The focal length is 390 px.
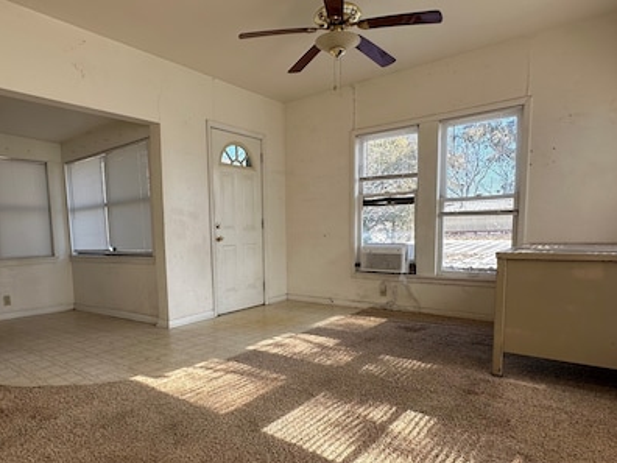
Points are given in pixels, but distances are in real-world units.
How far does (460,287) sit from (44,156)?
573cm

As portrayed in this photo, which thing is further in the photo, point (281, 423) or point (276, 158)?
point (276, 158)

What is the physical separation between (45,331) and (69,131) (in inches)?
103

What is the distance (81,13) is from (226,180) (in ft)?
7.07

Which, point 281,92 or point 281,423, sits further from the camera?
point 281,92

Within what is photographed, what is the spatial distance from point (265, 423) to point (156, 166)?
122 inches

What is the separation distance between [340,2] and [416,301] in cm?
327

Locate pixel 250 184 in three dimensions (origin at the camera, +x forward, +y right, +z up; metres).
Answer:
(5.24, -0.81, 0.58)

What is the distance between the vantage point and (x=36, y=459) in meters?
1.60

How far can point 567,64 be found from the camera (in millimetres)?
4059

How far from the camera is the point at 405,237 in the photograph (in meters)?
4.95

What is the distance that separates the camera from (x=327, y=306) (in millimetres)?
5311

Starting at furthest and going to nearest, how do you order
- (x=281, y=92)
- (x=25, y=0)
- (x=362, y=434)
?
(x=281, y=92), (x=25, y=0), (x=362, y=434)

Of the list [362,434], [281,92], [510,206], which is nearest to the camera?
[362,434]

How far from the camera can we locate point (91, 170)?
5.33m

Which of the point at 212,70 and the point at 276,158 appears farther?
the point at 276,158

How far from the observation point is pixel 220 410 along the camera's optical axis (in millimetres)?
2127

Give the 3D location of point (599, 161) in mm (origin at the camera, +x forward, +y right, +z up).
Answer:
(3937, 2591, 595)

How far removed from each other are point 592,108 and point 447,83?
1337 mm

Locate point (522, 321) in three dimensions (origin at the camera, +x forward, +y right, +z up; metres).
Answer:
(2.70, 1.39, -0.62)

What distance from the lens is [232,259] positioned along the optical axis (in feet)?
16.3

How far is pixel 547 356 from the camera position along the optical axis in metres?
2.60

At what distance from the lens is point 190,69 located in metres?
4.47
